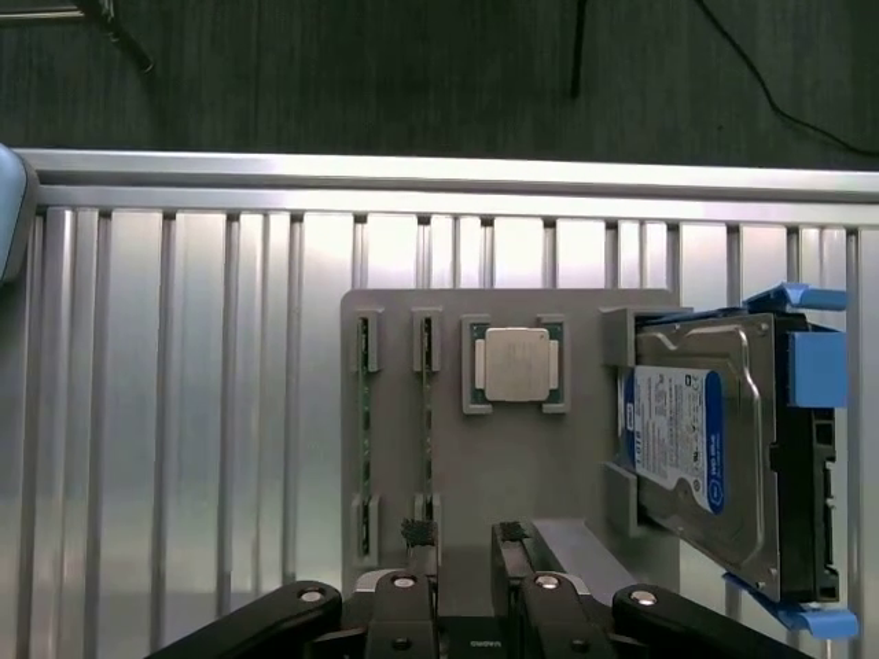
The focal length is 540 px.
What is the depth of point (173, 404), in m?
0.328
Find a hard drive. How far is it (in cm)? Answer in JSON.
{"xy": [728, 460], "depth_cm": 21.2}
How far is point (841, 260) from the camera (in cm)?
35.1
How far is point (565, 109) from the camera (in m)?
1.224
